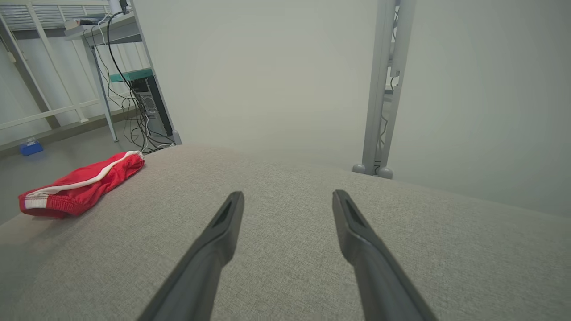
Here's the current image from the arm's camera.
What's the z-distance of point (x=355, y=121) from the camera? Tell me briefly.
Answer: Point (x=355, y=121) is at a depth of 638 mm.
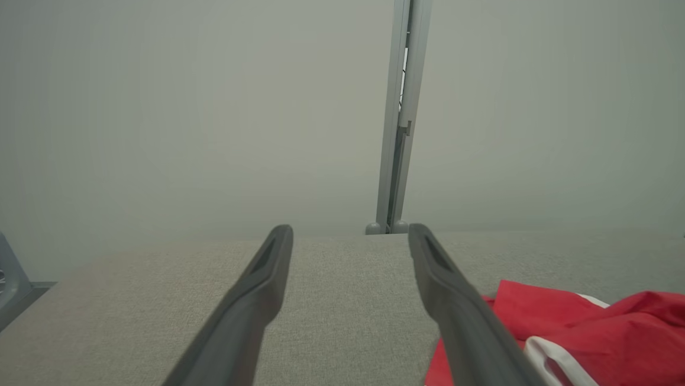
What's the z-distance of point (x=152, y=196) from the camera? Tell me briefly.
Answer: Point (x=152, y=196) is at a depth of 713 mm.
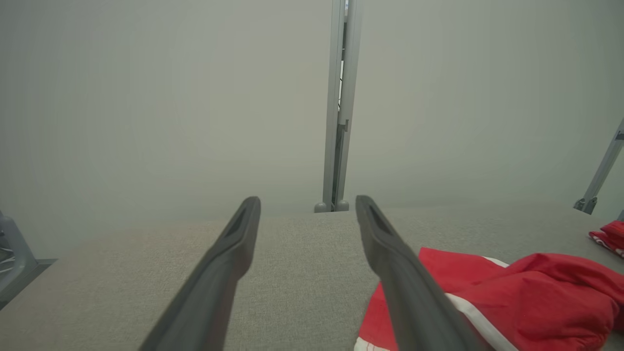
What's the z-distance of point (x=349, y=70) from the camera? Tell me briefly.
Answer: Point (x=349, y=70) is at a depth of 640 mm.
